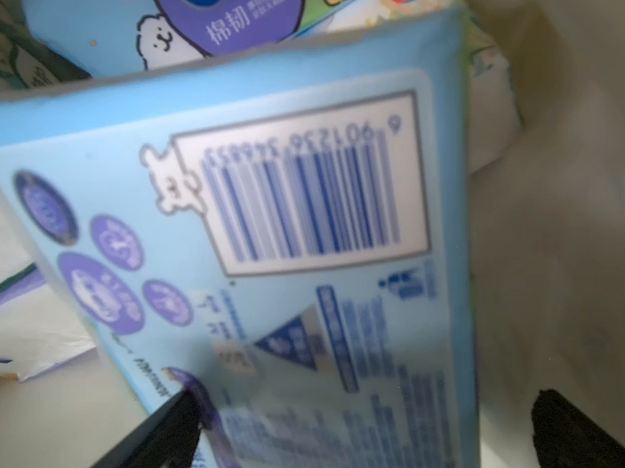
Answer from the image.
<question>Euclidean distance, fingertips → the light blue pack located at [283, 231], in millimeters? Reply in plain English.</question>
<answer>From the fingertips, the distance to the light blue pack located at [283, 231] comes to 58 millimeters.</answer>
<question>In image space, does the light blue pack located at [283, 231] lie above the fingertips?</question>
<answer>Yes.</answer>
